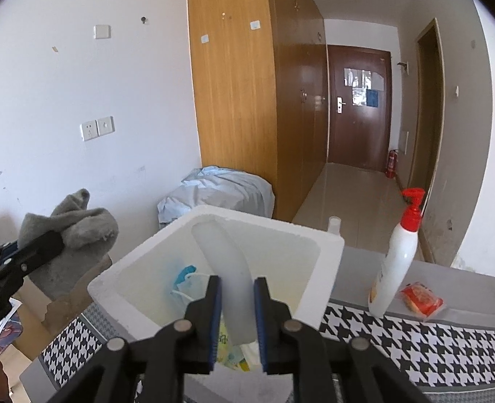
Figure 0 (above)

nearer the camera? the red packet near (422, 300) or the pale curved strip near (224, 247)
The pale curved strip.

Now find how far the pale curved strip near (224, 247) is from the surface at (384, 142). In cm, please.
377.1 centimetres.

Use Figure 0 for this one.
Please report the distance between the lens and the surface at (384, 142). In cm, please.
300.7 centimetres.

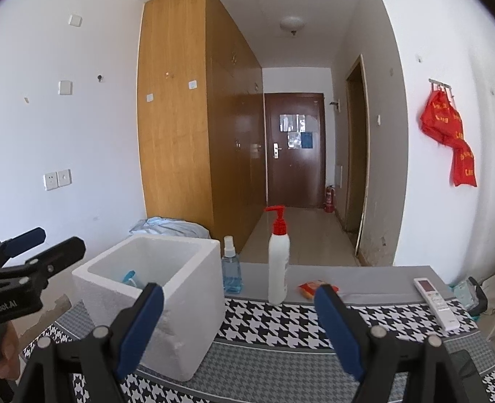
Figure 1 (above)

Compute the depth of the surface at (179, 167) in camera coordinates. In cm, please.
151.2 centimetres.

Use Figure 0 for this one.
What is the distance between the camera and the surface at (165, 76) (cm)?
114.4 centimetres.

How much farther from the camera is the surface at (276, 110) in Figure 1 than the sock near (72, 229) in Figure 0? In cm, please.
351.7 centimetres.

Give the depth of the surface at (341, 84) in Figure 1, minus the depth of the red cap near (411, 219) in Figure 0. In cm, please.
243.4 centimetres.

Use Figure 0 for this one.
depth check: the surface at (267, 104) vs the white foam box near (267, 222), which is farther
The surface at (267, 104).

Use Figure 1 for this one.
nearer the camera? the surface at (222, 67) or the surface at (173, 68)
The surface at (173, 68).

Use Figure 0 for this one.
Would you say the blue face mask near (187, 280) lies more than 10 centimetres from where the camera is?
Yep.

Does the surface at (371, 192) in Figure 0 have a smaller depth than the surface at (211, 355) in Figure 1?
Nope.

